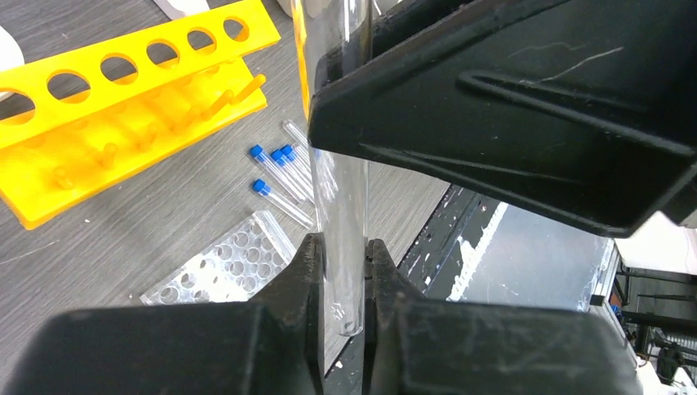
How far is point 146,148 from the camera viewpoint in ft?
1.016

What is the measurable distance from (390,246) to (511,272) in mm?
298

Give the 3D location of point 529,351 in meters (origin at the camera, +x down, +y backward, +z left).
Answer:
(0.014, -0.032, -0.016)

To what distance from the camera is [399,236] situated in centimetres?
49.7

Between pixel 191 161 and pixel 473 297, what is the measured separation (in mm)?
465

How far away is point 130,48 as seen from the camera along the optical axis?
24.2cm

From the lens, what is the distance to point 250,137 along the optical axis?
382 mm

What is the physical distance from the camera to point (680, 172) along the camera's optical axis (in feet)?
0.236

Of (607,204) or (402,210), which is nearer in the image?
(607,204)

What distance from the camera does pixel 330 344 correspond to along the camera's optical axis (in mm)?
64

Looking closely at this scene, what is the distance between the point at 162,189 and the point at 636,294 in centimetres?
412.0

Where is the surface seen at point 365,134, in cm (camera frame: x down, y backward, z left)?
(-1.5, -8.2, -0.4)

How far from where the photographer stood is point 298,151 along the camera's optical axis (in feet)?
1.333

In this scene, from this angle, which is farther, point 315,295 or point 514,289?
point 514,289

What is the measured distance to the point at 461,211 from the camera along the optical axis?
22.81 inches

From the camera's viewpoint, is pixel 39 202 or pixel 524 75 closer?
pixel 524 75

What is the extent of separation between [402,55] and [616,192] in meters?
0.060
